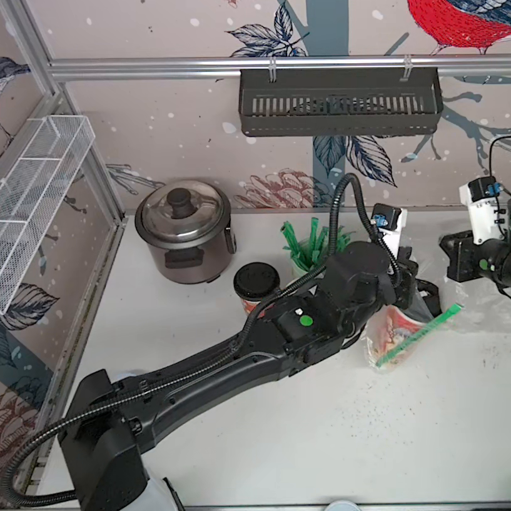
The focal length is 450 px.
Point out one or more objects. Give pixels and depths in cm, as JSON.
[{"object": "silver rice cooker", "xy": [186, 232], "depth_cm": 93.8}, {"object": "black hanging wire basket", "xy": [348, 101], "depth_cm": 108.1}]
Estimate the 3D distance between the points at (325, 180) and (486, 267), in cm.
65.7
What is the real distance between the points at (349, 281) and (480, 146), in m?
0.797
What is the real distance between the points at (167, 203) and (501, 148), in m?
0.824
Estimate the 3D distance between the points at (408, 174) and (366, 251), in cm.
72.4
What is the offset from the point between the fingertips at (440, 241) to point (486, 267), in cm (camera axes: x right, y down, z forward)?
2.9, 3.7, -12.1
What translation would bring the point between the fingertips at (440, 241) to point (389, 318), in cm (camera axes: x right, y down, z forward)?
-8.0, 13.1, 2.4
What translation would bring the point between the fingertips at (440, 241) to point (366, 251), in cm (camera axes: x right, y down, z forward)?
-14.9, 1.4, -21.0
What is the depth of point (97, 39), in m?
0.927
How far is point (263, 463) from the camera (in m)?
0.846
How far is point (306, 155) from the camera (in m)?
1.163
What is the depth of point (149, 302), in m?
1.066
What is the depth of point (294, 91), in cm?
96.5
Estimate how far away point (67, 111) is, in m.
1.012
